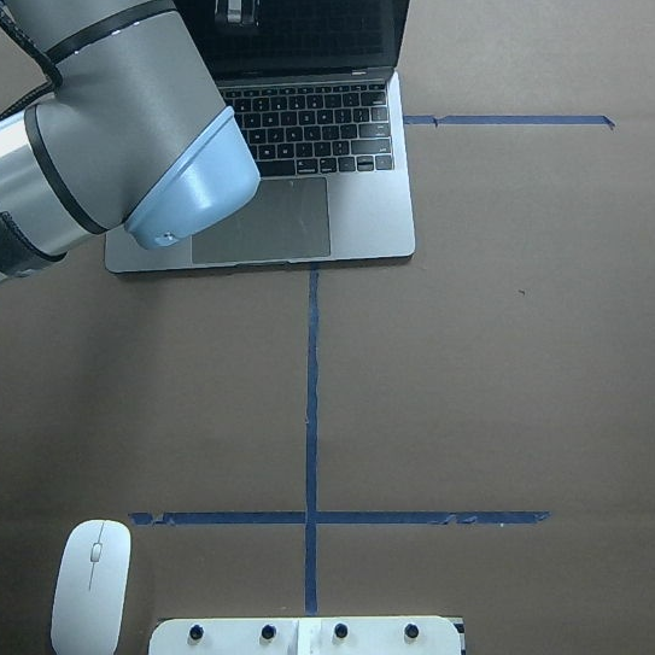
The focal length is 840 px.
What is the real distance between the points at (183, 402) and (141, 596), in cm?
16.9
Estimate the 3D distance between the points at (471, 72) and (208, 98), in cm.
55.3
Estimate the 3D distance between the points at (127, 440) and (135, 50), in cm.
48.6
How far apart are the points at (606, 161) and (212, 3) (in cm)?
45.8
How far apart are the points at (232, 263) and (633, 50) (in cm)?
50.0
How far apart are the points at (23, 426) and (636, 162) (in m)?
0.665
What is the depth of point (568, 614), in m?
0.731
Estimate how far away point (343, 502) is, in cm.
76.1
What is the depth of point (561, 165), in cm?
88.4
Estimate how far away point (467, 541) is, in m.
0.753
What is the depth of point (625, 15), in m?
0.946
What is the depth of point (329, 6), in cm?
93.0
